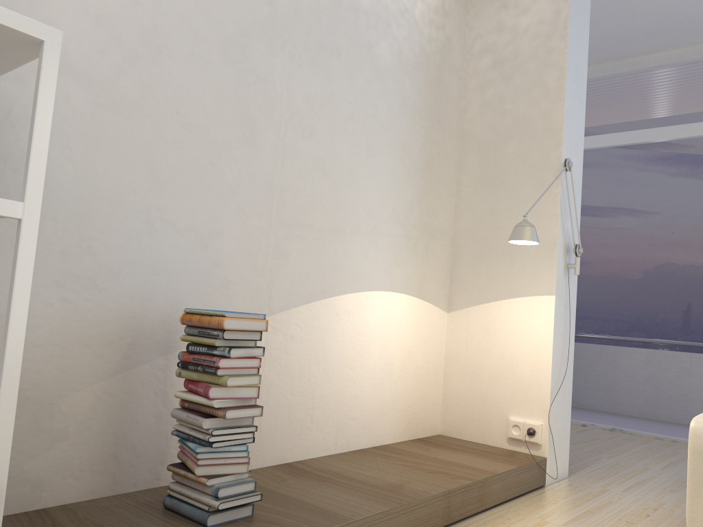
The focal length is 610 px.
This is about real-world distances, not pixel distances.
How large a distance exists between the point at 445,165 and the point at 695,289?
7.88m

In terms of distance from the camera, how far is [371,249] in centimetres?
336

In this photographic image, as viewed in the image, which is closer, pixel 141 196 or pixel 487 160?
pixel 141 196

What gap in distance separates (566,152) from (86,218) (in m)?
2.75

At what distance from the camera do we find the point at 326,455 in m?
3.07

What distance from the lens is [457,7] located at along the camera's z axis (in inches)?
160

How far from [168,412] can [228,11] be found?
1.68 meters

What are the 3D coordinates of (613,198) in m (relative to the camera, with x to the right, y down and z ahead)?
(4.33, -1.07, 10.06)

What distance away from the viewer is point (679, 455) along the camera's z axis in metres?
4.74

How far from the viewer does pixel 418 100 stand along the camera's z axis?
3705 mm

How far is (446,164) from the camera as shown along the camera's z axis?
13.0ft

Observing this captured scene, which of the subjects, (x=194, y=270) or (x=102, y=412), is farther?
(x=194, y=270)

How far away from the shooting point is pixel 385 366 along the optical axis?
3.46m

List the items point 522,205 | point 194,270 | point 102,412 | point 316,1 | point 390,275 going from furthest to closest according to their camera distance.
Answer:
point 522,205
point 390,275
point 316,1
point 194,270
point 102,412

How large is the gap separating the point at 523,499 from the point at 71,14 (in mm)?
2976

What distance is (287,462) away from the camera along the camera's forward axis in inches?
113

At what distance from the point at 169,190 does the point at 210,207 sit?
0.67 feet

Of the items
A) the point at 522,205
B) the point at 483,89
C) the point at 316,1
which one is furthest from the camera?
the point at 483,89

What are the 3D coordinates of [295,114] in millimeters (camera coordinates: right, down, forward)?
(-267, -711, 2900)

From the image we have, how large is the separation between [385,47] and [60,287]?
2244mm

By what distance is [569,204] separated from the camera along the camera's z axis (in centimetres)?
359

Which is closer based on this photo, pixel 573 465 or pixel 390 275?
pixel 390 275

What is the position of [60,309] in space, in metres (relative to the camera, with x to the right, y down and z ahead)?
(-0.98, 0.15, 2.05)
